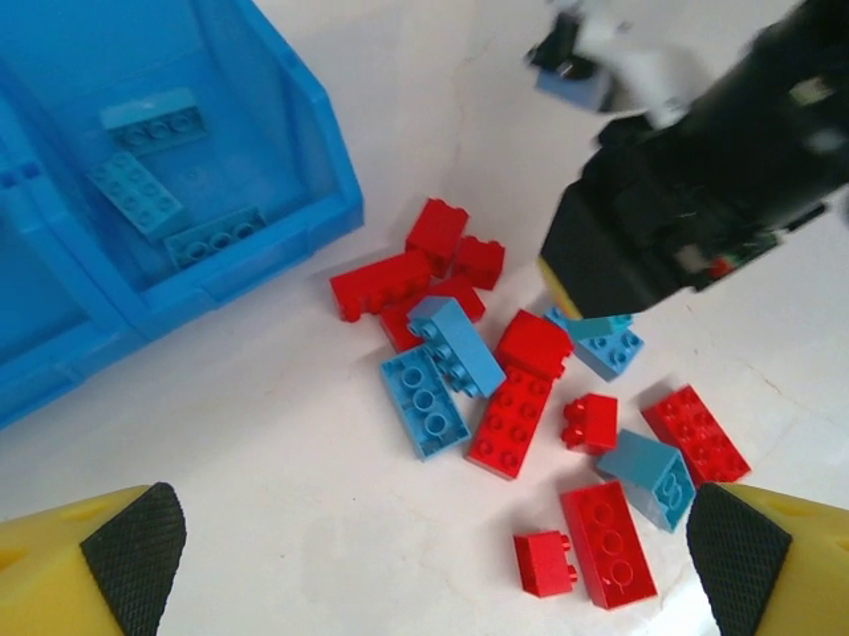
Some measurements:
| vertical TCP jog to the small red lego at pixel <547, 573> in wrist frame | Down by 17.3 centimetres. |
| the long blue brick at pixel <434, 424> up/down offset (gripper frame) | Down by 12.6 centimetres. |
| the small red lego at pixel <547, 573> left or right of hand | Right. |
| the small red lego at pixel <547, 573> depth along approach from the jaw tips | 12.3 centimetres. |
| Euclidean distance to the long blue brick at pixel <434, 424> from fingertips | 22.9 centimetres. |
